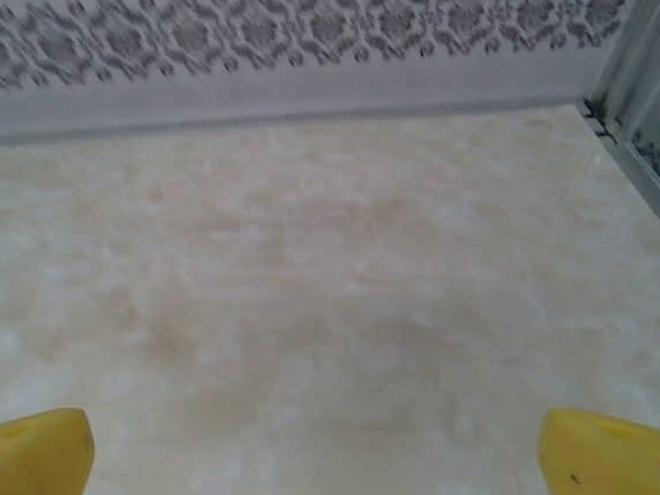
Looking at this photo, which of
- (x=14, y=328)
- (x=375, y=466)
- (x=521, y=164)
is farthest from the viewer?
(x=521, y=164)

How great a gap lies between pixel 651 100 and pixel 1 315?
547mm

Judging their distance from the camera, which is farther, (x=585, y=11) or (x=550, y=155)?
(x=585, y=11)

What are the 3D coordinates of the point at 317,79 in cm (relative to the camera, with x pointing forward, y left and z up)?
(43.3, 1.2, 15.8)

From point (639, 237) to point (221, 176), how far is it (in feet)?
1.00

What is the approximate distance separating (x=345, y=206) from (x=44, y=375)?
22.0 cm

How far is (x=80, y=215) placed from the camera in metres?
0.34

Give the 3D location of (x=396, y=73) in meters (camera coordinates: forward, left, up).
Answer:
(0.436, -0.063, 0.164)

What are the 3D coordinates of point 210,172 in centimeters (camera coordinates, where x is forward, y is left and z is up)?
(36.5, 9.6, 6.0)

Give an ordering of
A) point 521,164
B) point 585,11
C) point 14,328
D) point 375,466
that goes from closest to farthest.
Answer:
1. point 375,466
2. point 14,328
3. point 521,164
4. point 585,11

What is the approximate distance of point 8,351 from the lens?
0.853 ft

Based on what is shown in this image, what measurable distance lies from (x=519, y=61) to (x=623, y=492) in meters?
0.45

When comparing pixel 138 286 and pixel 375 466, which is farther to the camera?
pixel 138 286

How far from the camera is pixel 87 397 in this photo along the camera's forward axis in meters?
0.24

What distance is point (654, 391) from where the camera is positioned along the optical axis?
9.59 inches

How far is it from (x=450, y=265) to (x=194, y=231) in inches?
6.99

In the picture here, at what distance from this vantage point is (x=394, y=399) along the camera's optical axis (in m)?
0.24

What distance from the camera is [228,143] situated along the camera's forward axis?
1.281 ft

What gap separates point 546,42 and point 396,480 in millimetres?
403

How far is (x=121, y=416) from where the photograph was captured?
0.23 metres

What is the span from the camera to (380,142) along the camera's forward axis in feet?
1.27

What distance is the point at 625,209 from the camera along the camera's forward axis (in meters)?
0.33
